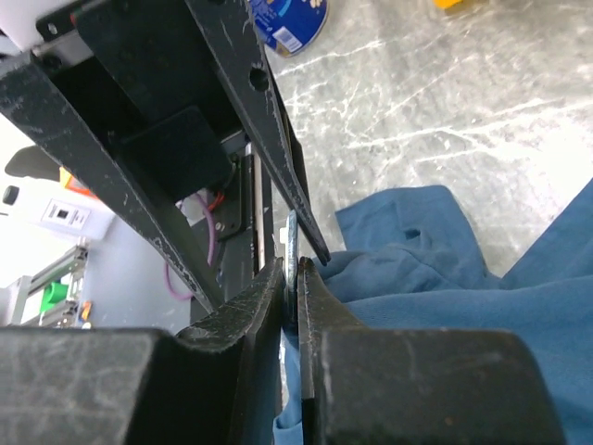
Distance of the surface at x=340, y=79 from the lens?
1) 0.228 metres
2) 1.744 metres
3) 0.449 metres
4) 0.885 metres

3

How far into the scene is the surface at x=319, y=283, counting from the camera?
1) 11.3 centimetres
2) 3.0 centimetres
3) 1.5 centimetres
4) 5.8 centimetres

1

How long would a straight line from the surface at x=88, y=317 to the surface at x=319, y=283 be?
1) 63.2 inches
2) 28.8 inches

2

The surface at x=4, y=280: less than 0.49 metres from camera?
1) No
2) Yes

1

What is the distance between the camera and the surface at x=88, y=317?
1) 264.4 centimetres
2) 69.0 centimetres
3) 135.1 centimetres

2

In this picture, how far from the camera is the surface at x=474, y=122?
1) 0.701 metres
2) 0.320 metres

2

